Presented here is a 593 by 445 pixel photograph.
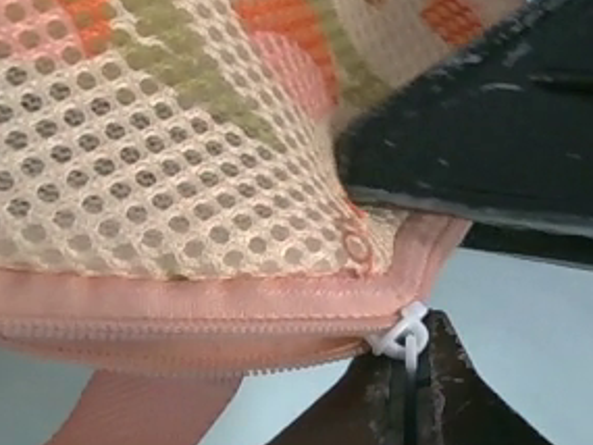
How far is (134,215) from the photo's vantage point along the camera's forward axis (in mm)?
107

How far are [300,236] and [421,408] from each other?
3.1 cm

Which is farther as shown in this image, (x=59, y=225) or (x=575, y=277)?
(x=575, y=277)

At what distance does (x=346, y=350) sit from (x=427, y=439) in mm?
31

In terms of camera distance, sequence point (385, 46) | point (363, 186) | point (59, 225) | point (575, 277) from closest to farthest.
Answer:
point (59, 225) < point (363, 186) < point (385, 46) < point (575, 277)

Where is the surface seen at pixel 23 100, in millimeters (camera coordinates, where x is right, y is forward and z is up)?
(-33, 105, 15)

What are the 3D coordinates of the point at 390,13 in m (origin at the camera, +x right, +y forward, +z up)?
(0.017, 0.149, 0.039)

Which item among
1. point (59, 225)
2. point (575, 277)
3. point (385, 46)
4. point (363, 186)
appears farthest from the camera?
point (575, 277)

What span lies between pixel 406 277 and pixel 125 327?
4.3cm

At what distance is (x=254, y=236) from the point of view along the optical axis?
0.113 m

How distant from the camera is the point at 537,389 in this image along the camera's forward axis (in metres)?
0.232

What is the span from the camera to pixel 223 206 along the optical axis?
0.370ft

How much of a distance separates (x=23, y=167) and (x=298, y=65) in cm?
4.6

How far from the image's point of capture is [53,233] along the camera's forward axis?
10.3 centimetres

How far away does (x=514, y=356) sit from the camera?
0.750ft

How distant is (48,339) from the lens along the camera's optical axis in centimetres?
10.2

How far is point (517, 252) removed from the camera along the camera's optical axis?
0.603ft

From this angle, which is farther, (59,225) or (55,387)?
(55,387)

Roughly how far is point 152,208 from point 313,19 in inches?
1.86

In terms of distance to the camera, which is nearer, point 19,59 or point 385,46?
point 19,59

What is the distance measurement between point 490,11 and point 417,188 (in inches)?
2.47

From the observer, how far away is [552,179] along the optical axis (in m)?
0.119

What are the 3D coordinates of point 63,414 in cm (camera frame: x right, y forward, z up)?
(-4.2, 15.5, -3.5)
